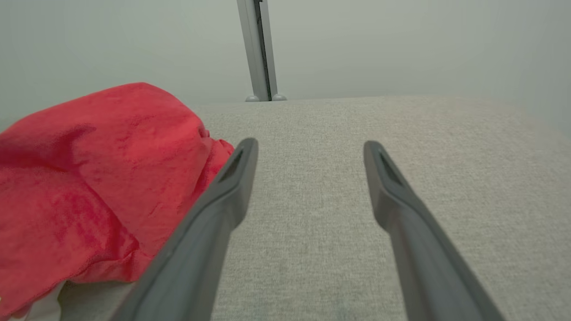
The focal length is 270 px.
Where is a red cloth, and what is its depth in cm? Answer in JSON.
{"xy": [86, 183], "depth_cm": 15.7}
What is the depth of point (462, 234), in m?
0.195
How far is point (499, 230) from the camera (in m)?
0.197
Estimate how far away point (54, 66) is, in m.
0.665
